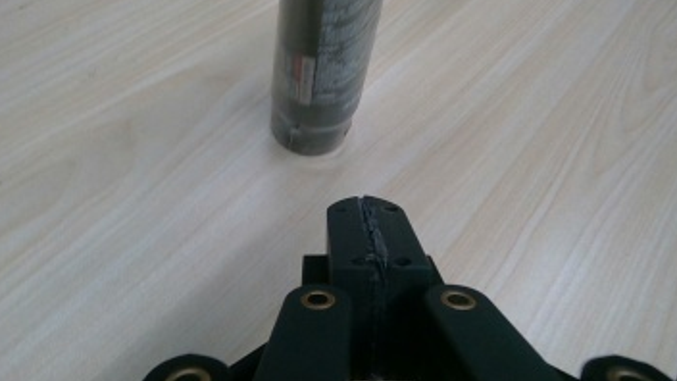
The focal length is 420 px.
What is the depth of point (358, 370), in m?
0.081
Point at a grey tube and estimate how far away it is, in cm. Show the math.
Pixel: (325, 60)
Edge pixels: (273, 57), (367, 66)
Span in pixels = sqrt((367 - 273)^2 + (66 - 57)^2) = 94 px
Real span: about 3.6 cm
Distance from the camera = focal length * real span / span in pixels = 420 * 3.6 / 94 = 16.1 cm
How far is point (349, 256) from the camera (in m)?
0.084
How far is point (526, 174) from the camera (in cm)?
21.1
